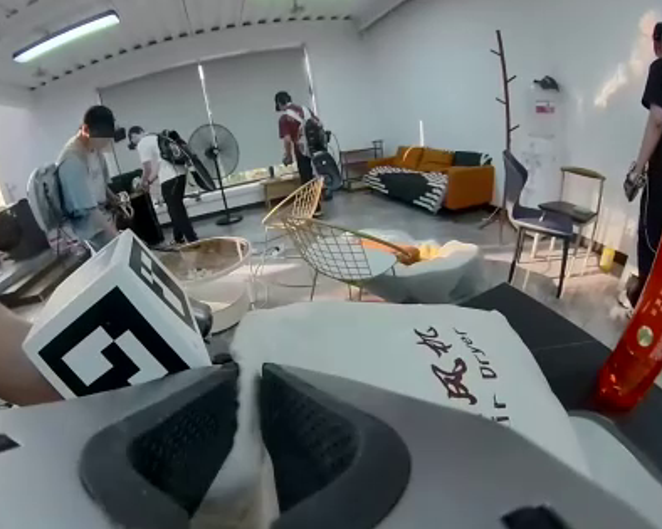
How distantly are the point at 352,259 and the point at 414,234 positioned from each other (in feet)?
5.115

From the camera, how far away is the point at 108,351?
0.259 ft

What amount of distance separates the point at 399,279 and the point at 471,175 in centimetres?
199.6

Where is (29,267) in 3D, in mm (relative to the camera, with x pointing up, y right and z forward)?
(-154, -3854, 1822)

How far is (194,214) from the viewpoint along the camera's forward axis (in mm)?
3590

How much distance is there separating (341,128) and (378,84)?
0.963 metres

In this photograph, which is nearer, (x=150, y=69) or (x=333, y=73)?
(x=150, y=69)

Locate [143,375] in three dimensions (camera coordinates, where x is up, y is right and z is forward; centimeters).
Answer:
(-5.2, -7.8, 8.7)

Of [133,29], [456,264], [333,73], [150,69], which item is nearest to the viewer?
[456,264]

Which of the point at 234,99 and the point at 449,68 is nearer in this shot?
the point at 449,68

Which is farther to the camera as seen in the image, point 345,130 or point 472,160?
point 345,130

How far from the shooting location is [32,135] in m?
1.903

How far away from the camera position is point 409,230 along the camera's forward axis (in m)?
2.584

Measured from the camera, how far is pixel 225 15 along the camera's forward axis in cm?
231.9

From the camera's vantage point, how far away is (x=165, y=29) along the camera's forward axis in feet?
6.850

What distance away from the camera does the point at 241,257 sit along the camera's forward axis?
137.4 cm

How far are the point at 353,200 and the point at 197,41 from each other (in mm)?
3442

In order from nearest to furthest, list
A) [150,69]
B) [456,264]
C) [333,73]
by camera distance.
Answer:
[456,264] → [150,69] → [333,73]

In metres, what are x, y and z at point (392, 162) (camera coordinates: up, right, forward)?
(1.559, 1.005, 3.883)

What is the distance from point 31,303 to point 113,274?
131.26 inches

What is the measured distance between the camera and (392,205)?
3315mm

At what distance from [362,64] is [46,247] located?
610.3 centimetres

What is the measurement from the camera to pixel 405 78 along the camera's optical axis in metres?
3.229
